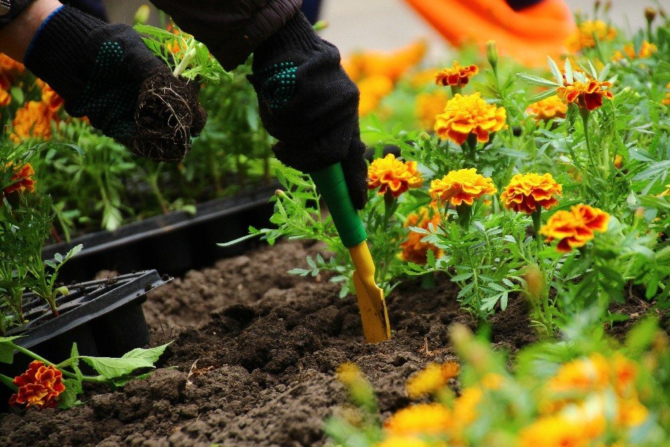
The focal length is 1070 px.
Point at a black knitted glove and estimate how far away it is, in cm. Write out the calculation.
Position in the image: (310, 104)
Endpoints: (278, 31), (357, 208)
Size in the image = √((357 − 278)² + (208 − 31)²) = 194 px
Actual size ≈ 19.1 cm
Depth = focal length × actual size ÷ size in the image = 1070 × 19.1 ÷ 194 = 105.3 cm
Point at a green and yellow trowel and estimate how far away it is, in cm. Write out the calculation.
Position in the image: (356, 251)
Endpoints: (328, 167), (383, 340)
Size in the image = √((383 − 328)² + (340 − 167)²) = 182 px
Actual size ≈ 19.1 cm
Depth = focal length × actual size ÷ size in the image = 1070 × 19.1 ÷ 182 = 112.3 cm
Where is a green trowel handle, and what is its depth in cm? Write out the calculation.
Position in the image: (340, 204)
Endpoints: (324, 169), (357, 244)
Size in the image = √((357 − 324)² + (244 − 169)²) = 82 px
Actual size ≈ 8.5 cm
Depth = focal length × actual size ÷ size in the image = 1070 × 8.5 ÷ 82 = 110.9 cm
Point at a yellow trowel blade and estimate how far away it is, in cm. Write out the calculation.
Position in the image: (369, 296)
Endpoints: (358, 245), (378, 342)
Size in the image = √((378 − 358)² + (342 − 245)²) = 99 px
Actual size ≈ 10.5 cm
Depth = focal length × actual size ÷ size in the image = 1070 × 10.5 ÷ 99 = 113.5 cm
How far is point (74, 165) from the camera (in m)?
1.62
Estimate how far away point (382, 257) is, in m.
1.25
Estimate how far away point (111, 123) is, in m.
1.14
